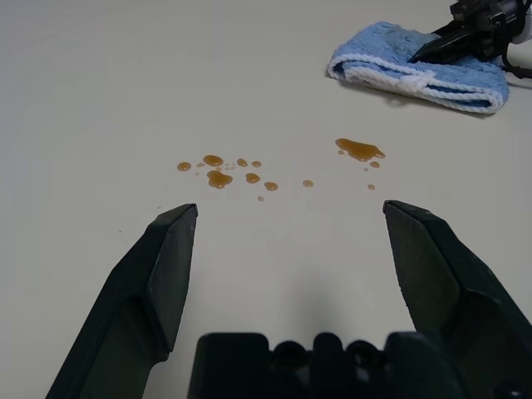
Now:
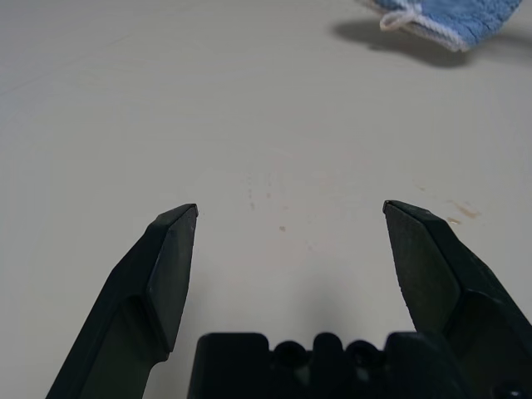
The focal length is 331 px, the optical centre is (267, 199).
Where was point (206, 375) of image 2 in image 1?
on the gripper
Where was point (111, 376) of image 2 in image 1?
on the gripper
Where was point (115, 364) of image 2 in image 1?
on the gripper
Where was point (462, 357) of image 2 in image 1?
on the gripper
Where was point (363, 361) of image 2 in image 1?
on the gripper
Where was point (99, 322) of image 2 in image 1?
on the gripper
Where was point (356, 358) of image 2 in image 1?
on the gripper
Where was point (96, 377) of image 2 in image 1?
on the gripper
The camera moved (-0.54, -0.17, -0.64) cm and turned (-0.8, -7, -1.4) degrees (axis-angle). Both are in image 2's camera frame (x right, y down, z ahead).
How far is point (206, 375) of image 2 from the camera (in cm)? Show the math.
Match in image 1: it moves with the camera, so can't triangulate
Estimated depth ≈ 5.7 cm
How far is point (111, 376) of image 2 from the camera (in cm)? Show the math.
Match in image 1: it moves with the camera, so can't triangulate
Estimated depth ≈ 7.3 cm
